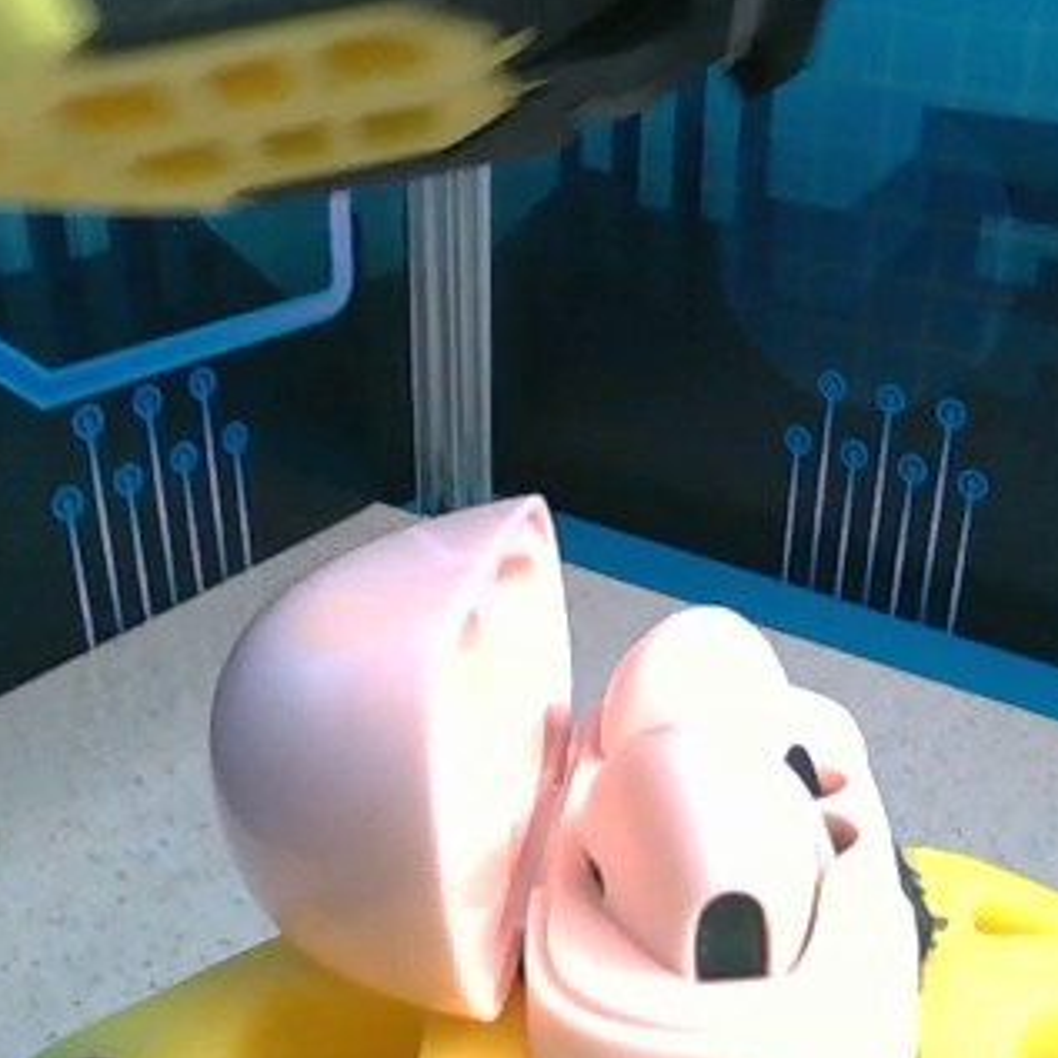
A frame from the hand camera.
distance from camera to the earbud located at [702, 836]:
6 cm
